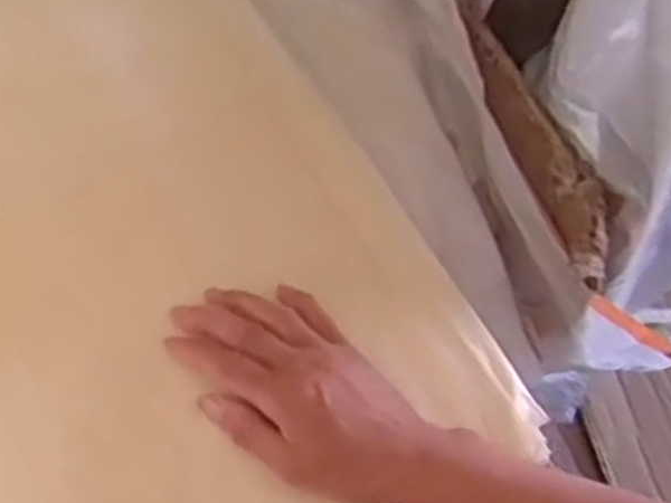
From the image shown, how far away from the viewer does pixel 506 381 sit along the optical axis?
1.771 ft

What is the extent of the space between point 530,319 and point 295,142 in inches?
9.38

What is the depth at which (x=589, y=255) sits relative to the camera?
579 mm

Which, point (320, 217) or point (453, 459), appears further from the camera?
point (320, 217)

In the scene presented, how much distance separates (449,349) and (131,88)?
260 millimetres

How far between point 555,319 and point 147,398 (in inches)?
12.54

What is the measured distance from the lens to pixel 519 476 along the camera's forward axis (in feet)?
1.467

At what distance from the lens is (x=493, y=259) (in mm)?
652

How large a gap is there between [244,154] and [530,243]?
20.7 cm

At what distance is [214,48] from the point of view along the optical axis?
61.1 cm

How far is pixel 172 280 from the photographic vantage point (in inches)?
20.84

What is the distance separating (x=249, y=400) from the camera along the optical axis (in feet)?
1.536

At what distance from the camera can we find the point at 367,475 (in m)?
0.453

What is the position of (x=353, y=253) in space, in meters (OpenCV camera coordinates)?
(0.008, 0.002, 0.571)

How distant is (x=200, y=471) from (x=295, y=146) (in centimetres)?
22.5

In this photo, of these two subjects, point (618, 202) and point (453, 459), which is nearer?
point (453, 459)

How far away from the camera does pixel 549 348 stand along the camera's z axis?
696 mm

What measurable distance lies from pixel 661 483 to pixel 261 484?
70.6cm

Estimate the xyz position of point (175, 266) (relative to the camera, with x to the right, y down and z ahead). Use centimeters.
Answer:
(-9.9, 0.9, 53.4)

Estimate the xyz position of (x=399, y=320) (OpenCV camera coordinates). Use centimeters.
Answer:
(3.5, 4.2, 55.0)
